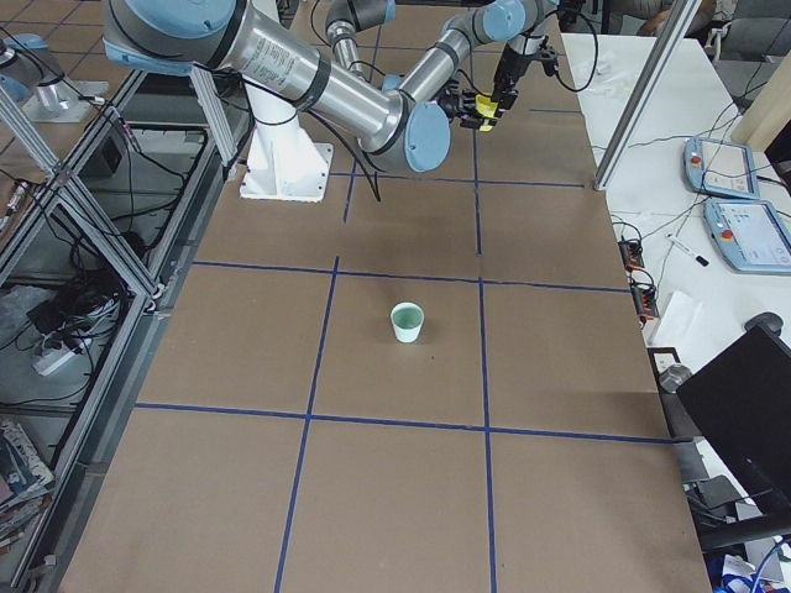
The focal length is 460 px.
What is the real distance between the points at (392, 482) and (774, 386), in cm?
70.4
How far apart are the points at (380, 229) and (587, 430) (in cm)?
76.0
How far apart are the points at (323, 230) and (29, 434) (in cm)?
138.4
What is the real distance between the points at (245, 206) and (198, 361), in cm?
51.9
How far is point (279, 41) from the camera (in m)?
0.629
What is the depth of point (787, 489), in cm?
79.3
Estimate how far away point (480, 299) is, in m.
1.208
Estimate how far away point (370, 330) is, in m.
1.147
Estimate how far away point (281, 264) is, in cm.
126.9
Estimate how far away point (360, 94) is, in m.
0.723
